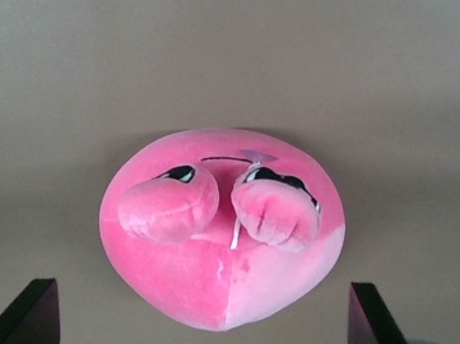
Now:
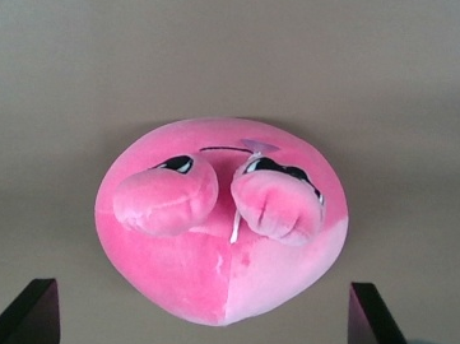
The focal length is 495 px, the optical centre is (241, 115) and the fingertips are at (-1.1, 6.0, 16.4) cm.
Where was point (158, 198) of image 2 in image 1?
[161, 207]
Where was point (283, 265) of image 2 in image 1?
[282, 271]
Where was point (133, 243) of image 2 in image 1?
[136, 250]
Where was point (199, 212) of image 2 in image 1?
[201, 219]
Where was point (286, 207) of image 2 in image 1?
[284, 214]
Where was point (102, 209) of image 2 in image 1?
[107, 217]
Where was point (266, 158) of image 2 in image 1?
[265, 168]
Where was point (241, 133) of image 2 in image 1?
[241, 143]
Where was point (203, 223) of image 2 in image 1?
[204, 230]
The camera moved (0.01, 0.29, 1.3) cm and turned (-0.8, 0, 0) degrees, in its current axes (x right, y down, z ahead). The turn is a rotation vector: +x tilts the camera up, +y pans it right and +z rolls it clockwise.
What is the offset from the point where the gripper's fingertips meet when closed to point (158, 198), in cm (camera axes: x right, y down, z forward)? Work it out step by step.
Match in image 1: (161, 207)
Lens distortion: small
With the camera's turn undone = (161, 207) rotated by (0.8, 0, 0) degrees = (161, 200)
Parallax in x = 161 - 158 = 3 px, too small to triangulate
Depth ≈ 24.5 cm
Right of the camera = (x - centre x) * depth / focal length = (158 - 241) * 24.5 / 495 = -4.1 cm
Down from the camera = (y - centre y) * depth / focal length = (198 - 115) * 24.5 / 495 = 4.1 cm
Offset = (right, down, depth) - fingertips = (-4.1, 4.1, 24.5) - (-1.1, 6.0, 16.4) = (-3.0, -1.9, 8.1) cm
Between the fingers? no
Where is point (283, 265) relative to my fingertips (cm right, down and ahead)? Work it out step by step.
Match in image 1: (282, 271)
Lens distortion: small
With the camera's turn undone = (282, 271) rotated by (0.8, 0, 0) degrees = (282, 263)
Parallax in y = 263 - 265 = -2 px, too small to triangulate
Depth ≈ 31.4 cm
Right of the camera = (x - centre x) * depth / focal length = (283 - 241) * 31.4 / 495 = 2.7 cm
Down from the camera = (y - centre y) * depth / focal length = (265 - 115) * 31.4 / 495 = 9.5 cm
Offset = (right, down, depth) - fingertips = (2.7, 9.5, 31.4) - (-1.1, 6.0, 16.4) = (3.8, 3.5, 15.0) cm
Between the fingers? no
